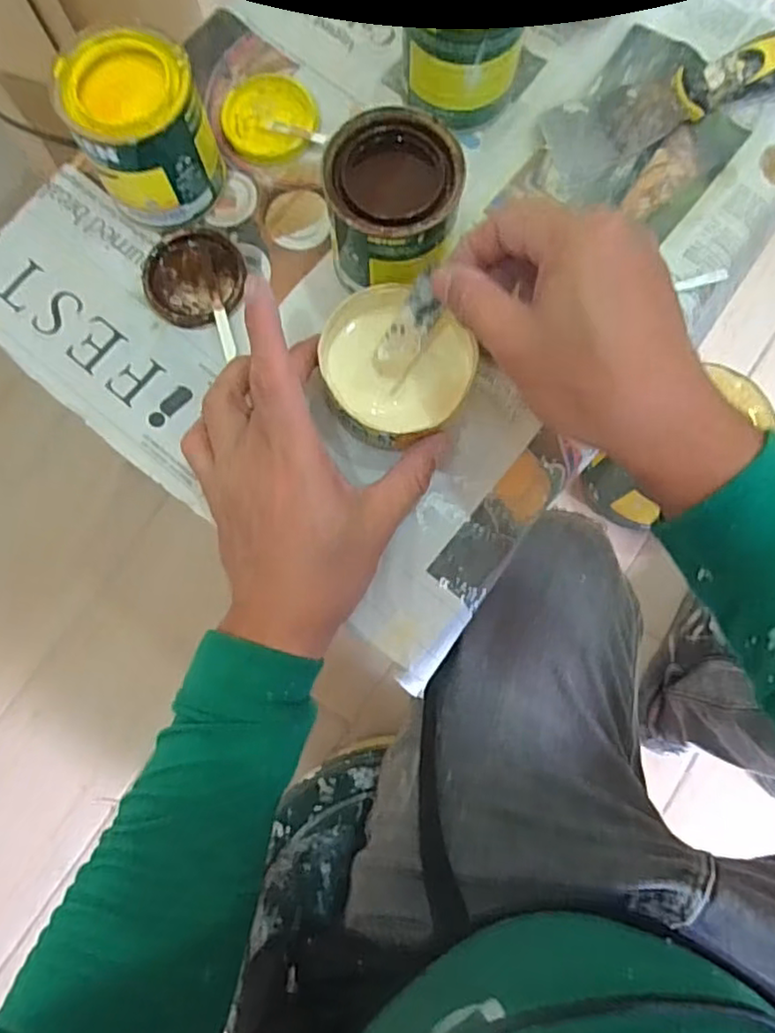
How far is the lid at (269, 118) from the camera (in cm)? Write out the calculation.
Edge pixels: (219, 118), (320, 118)
Actual span ≈ 6.5 cm
Apparent span = 320 - 219 = 101 px
Focal length ≈ 650 px
Distance = focal length * actual span / apparent span = 650 * 6.5 / 101 = 41.8 cm
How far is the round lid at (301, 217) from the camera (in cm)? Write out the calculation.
Edge pixels: (264, 221), (330, 221)
Actual span ≈ 4.1 cm
Apparent span = 330 - 264 = 66 px
Distance = focal length * actual span / apparent span = 650 * 4.1 / 66 = 40.4 cm
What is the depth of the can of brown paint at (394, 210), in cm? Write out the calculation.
Edge pixels: (394, 106), (394, 284)
Actual span ≈ 9.8 cm
Apparent span = 284 - 106 = 178 px
Distance = focal length * actual span / apparent span = 650 * 9.8 / 178 = 35.8 cm
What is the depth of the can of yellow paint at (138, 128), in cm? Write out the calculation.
Edge pixels: (103, 29), (171, 229)
Actual span ≈ 12.1 cm
Apparent span = sqrt((171 - 103)^2 + (229 - 29)^2) = 211 px
Distance = focal length * actual span / apparent span = 650 * 12.1 / 211 = 37.3 cm
